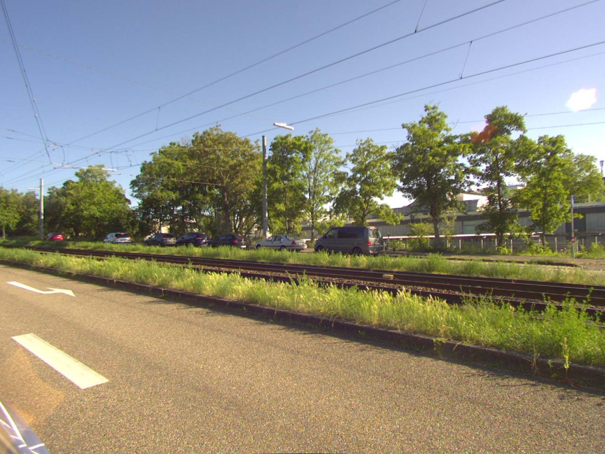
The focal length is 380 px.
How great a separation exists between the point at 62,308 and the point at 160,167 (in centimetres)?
4245

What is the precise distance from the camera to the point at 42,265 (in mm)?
15427

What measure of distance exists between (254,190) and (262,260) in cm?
3213

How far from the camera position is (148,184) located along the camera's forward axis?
54016 millimetres

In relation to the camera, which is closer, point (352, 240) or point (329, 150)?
point (352, 240)

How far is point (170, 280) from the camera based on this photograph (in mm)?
9158

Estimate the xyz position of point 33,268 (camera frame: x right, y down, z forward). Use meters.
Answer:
(-11.02, 1.63, 15.52)

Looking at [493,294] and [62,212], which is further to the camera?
[62,212]

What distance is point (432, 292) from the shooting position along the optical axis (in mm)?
8448

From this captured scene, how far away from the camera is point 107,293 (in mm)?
9451

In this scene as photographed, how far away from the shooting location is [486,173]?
26.8 m

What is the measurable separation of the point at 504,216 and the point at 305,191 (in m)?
17.6

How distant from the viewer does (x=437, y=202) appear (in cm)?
2631

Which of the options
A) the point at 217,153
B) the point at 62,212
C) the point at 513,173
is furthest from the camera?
the point at 62,212

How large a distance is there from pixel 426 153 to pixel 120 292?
22.5 m

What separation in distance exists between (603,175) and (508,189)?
70051 millimetres

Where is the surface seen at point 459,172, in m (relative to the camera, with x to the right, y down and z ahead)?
(9.77, -3.27, 23.34)

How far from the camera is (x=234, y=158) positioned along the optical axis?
43.4 metres

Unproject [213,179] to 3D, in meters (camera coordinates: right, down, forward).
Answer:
(-9.99, -5.18, 42.38)

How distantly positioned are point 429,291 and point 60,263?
1295 centimetres

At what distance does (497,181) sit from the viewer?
83.6 ft

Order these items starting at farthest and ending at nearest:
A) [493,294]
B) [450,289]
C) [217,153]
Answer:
[217,153] > [450,289] > [493,294]
